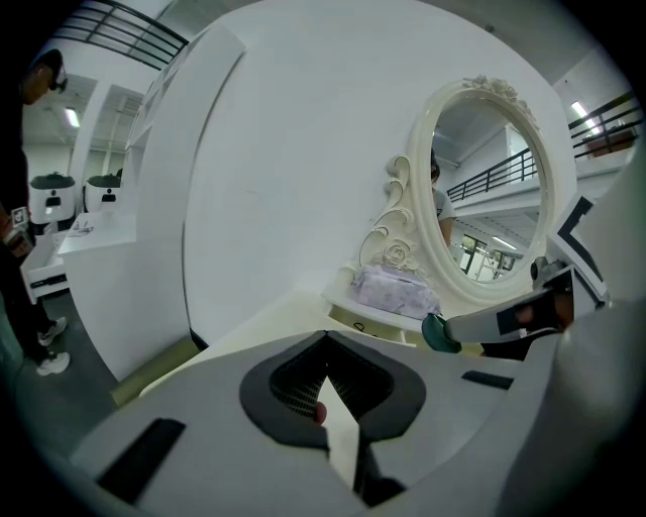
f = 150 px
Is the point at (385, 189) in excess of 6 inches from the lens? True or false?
True.
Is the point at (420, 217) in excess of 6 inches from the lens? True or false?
True.
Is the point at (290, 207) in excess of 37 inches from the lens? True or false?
False.
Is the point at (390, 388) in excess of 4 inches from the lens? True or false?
False.
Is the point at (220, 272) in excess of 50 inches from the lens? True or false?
False.
